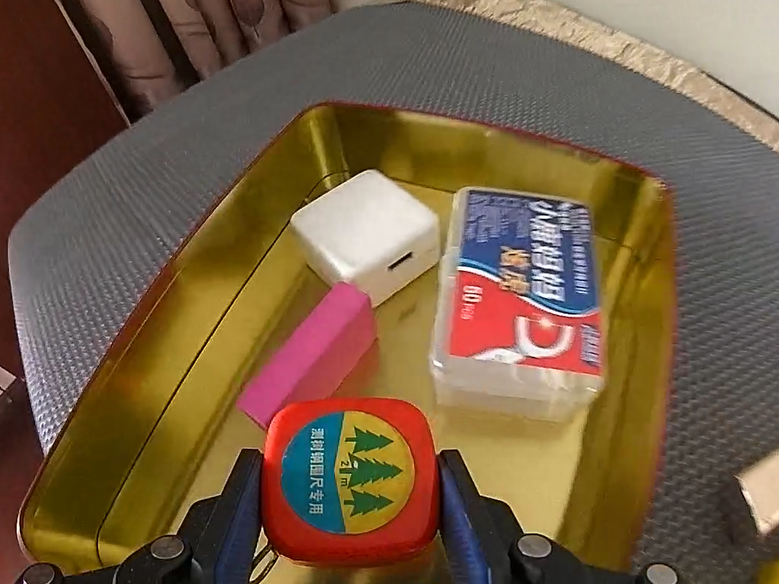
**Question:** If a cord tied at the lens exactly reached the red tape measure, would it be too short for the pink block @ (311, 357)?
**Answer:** yes

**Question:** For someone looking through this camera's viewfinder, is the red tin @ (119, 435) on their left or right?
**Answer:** left

